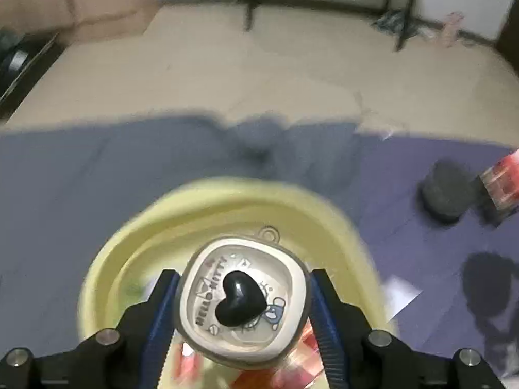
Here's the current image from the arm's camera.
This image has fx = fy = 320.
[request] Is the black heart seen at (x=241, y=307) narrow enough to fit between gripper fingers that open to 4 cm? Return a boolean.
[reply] True
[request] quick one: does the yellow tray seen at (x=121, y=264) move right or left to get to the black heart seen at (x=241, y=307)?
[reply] Right.
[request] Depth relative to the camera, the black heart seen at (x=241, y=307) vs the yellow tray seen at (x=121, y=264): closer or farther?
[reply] Closer.
